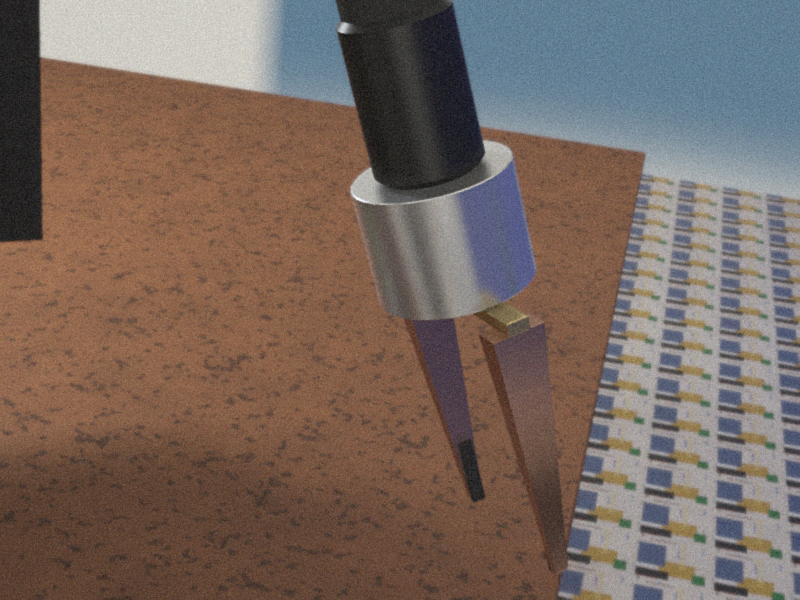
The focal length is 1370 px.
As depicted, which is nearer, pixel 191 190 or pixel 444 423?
pixel 444 423

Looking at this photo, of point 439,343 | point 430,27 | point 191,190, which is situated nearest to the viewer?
point 430,27

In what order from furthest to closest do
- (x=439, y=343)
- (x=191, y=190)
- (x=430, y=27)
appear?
1. (x=191, y=190)
2. (x=439, y=343)
3. (x=430, y=27)

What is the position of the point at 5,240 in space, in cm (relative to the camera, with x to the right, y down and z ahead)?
(-33.2, -5.0, 115.0)

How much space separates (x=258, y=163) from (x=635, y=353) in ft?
6.301

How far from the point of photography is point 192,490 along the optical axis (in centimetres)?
108.8

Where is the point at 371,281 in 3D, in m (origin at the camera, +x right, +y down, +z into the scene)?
(-0.031, -0.020, 1.500)

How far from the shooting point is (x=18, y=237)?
115.3cm

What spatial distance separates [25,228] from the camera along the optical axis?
1152 millimetres

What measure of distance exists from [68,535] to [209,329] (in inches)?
14.62

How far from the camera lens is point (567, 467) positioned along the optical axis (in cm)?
117.6

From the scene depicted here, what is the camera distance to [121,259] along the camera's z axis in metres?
1.489

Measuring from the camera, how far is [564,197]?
181.4 cm

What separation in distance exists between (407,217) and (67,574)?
57.1 centimetres

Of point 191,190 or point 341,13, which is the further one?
point 191,190

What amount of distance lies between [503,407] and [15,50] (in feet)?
2.291

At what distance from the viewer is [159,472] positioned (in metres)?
1.107

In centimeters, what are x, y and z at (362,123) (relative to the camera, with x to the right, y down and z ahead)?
(-1.4, -6.6, 51.5)

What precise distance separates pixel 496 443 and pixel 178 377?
0.299 metres

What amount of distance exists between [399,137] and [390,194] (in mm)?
24

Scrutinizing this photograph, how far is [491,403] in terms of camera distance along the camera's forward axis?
1.269 m

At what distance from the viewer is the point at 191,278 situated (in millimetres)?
1461
